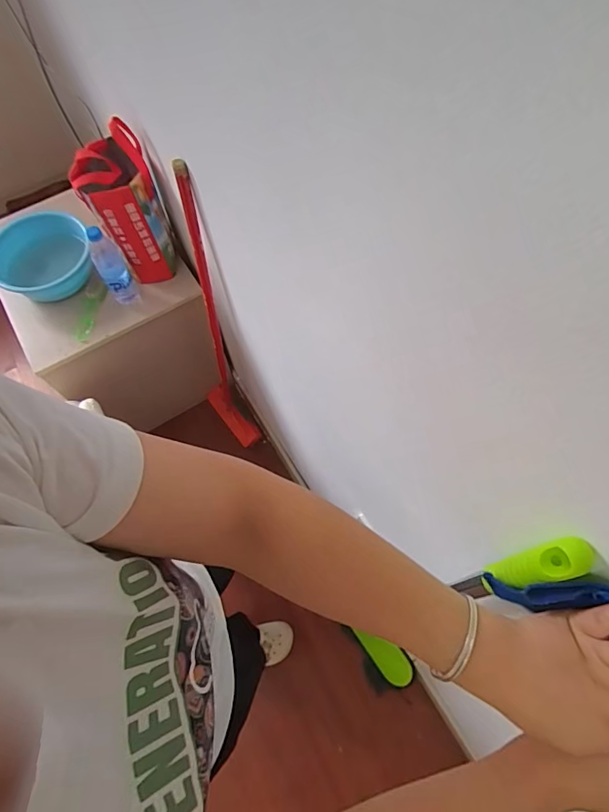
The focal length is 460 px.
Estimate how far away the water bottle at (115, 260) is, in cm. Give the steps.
Endpoints: (87, 226), (132, 302)
Actual span ~ 20.5 cm
Span in the image = sqrt((132 - 87)**2 + (302 - 226)**2) = 88 px
Distance = focal length * actual span / span in the image = 460 * 20.5 / 88 = 107.2 cm
